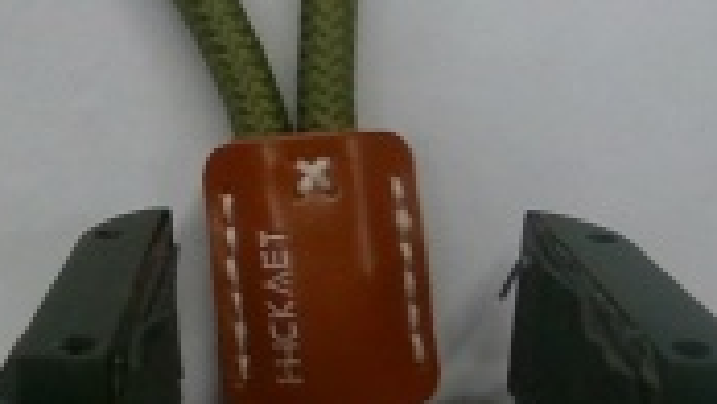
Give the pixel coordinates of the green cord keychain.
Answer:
(319, 298)

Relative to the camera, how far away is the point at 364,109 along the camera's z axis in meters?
0.12

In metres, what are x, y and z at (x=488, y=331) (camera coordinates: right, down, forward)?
(0.017, 0.017, 0.118)

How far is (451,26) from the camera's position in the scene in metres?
0.12

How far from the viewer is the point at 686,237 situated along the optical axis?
0.12 metres

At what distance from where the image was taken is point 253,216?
0.336ft

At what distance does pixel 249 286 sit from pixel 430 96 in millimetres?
36

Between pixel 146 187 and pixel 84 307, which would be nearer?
pixel 84 307

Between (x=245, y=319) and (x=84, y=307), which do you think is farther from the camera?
(x=245, y=319)

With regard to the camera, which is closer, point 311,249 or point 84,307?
point 84,307

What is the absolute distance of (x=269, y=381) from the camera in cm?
10.2

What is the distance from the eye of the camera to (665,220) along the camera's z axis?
0.404 ft

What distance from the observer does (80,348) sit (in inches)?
2.83

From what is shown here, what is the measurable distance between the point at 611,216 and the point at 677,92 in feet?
0.06

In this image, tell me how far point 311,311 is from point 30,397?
0.127 ft

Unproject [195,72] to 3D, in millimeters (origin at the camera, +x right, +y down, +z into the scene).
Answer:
(-21, -16, 114)

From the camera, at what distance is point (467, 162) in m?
0.12
